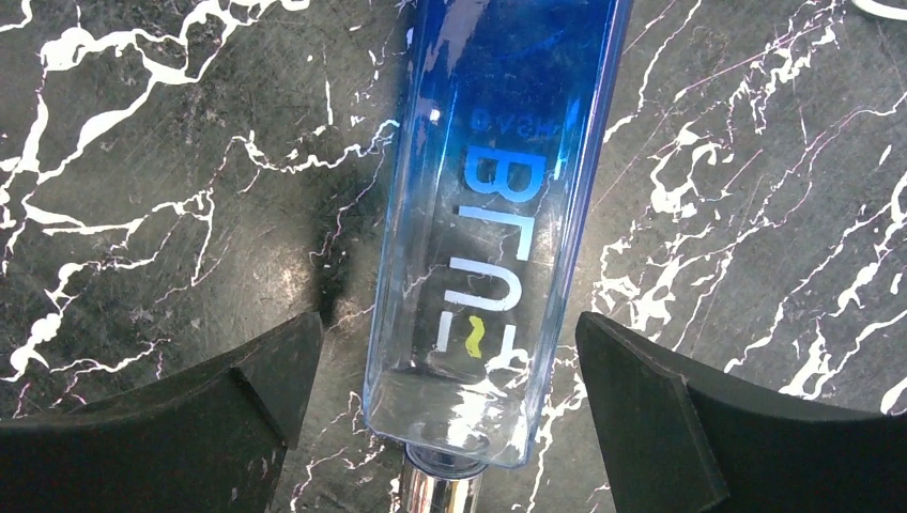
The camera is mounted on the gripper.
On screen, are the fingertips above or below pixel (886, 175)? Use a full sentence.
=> In the photo, the fingertips are below pixel (886, 175).
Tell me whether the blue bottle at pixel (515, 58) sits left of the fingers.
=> No.
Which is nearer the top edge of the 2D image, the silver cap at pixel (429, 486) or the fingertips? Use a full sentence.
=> The fingertips are nearer the top of the 2D image than the silver cap at pixel (429, 486).
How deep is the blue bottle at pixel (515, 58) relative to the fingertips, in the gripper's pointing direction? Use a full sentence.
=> Moving straight along its axis, the tool tip reaches the level of the blue bottle at pixel (515, 58) after 2.1 inches.
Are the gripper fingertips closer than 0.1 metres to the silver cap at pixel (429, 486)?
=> Yes.
